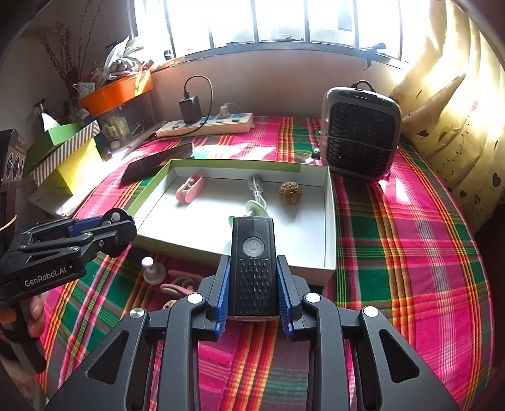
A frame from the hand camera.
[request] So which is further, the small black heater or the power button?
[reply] The small black heater.
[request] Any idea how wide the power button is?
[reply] Approx. 1.3 centimetres.
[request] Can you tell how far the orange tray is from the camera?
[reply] Approx. 36.8 centimetres.
